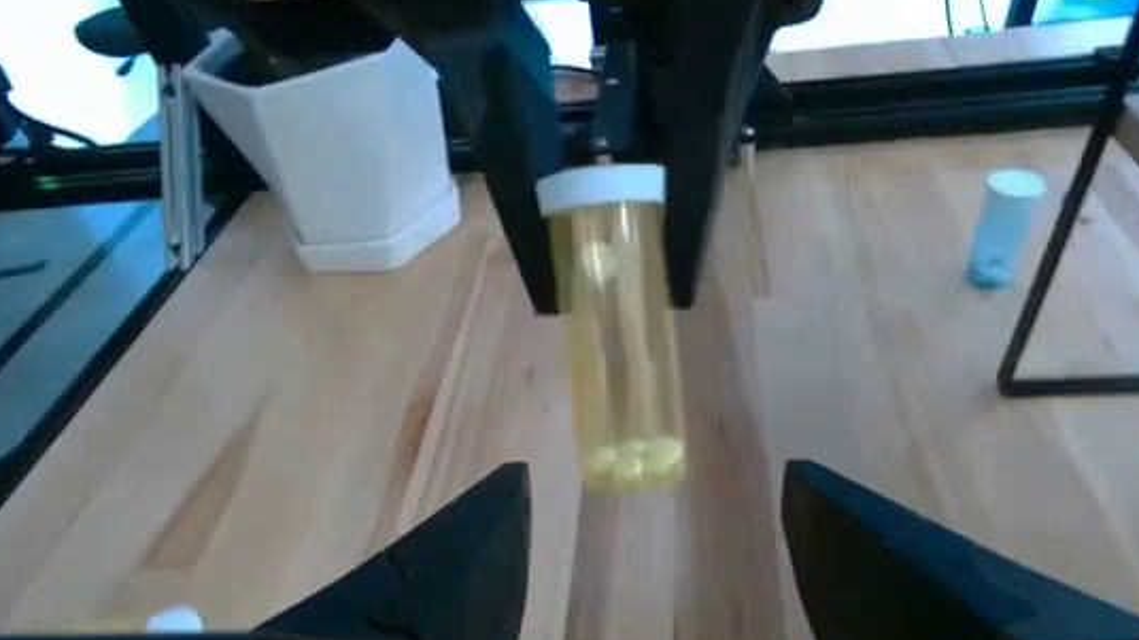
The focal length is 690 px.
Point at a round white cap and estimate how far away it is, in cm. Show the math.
Position in the image: (600, 186)
Opposite edges: (538, 194), (663, 180)
Span in pixels = √((663 - 538)² + (194 - 180)²) = 126 px
Actual span ≈ 2.6 cm
Depth = focal length · actual span / span in pixels = 690 · 2.6 / 126 = 14.2 cm
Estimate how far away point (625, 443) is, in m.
0.15
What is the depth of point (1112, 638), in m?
0.05
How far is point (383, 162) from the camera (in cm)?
42.6
